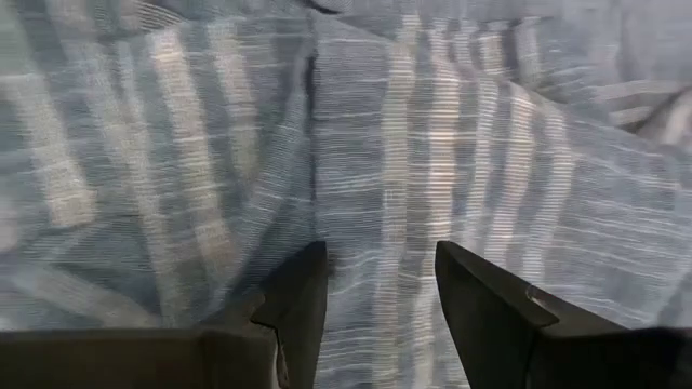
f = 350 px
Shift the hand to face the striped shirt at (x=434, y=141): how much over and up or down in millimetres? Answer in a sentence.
You'd go 18 mm right and 33 mm up.
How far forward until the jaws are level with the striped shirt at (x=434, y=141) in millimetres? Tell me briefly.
20 mm forward.
